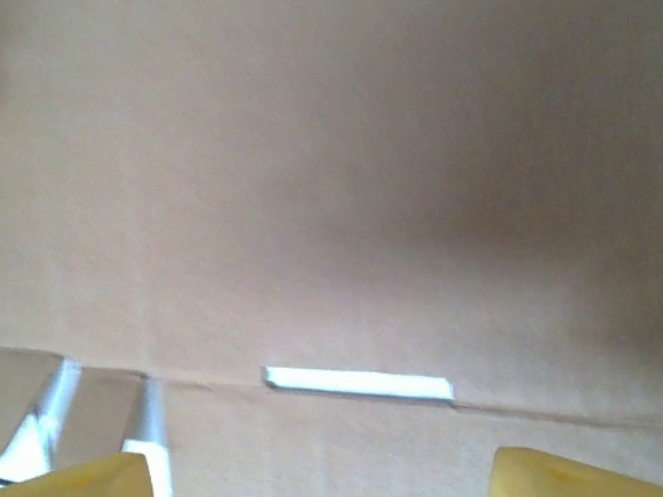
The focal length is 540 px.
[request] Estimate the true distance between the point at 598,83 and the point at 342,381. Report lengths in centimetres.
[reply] 9.4 cm
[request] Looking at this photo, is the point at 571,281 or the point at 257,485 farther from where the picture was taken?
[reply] the point at 257,485
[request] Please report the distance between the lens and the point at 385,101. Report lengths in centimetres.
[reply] 13.9 cm
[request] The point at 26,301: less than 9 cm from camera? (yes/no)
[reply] no
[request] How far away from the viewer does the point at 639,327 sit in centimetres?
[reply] 11.2 cm
